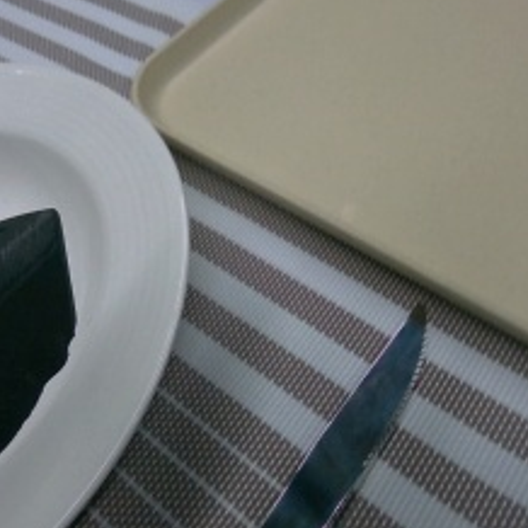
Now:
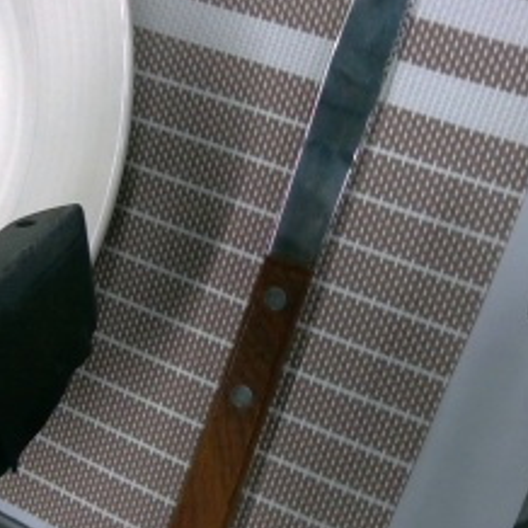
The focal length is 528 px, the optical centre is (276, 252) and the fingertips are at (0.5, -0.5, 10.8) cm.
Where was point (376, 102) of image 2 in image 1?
[349, 490]
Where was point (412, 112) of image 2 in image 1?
[381, 511]
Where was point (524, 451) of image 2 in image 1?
out of view
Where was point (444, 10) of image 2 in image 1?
[425, 428]
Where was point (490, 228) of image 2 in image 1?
out of view
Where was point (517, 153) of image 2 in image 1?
out of view
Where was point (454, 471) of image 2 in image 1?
out of view
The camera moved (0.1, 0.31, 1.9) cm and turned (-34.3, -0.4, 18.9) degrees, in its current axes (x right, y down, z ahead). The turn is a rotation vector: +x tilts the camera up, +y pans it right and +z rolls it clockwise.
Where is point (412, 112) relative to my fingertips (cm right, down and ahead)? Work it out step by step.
Same point in image 1: (381, 511)
Lens distortion: small, but there's too little parallax to triangulate reliably
Depth by eye ~ 13.6 cm
Right of the camera = (x - centre x) * depth / focal length = (412 - 276) * 13.6 / 528 = 3.5 cm
Down from the camera = (y - centre y) * depth / focal length = (112 - 252) * 13.6 / 528 = -3.6 cm
From the fingertips = (right, down, depth) - fingertips = (3.5, -3.6, 13.6) - (0.5, -0.5, 10.8) = (3.0, -3.1, 2.8) cm
Would closing now pinch that exact spot? no
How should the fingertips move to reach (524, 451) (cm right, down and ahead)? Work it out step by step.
Same point in image 1: out of view, so can't triangulate
Depth by eye ~ 13.7 cm
Right of the camera = (x - centre x) * depth / focal length = (524 - 276) * 13.7 / 528 = 6.4 cm
Down from the camera = (y - centre y) * depth / focal length = (451 - 252) * 13.7 / 528 = 5.2 cm
From the fingertips = (right, down, depth) - fingertips = (6.4, 5.2, 13.7) - (0.5, -0.5, 10.8) = (5.9, 5.7, 2.9) cm
Would closing now pinch that exact spot? no
